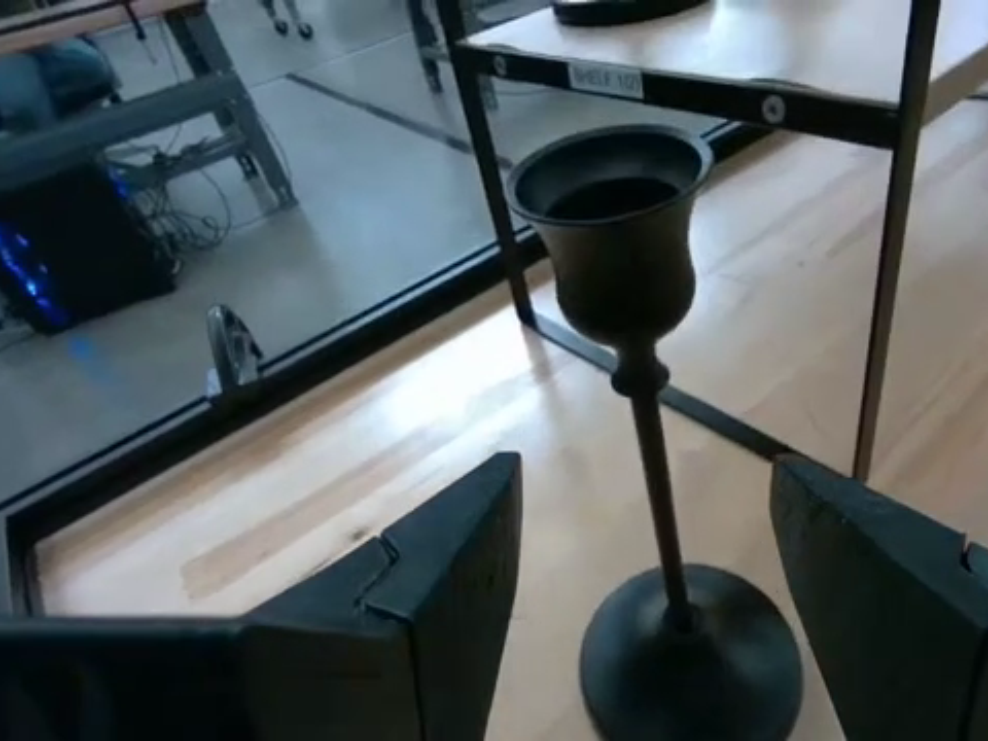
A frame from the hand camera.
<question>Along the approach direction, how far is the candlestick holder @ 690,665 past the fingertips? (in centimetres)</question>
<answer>~6.0 cm</answer>
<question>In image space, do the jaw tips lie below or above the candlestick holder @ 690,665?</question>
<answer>above</answer>
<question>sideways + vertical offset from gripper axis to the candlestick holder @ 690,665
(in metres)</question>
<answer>right: 0.022 m, down: 0.093 m</answer>
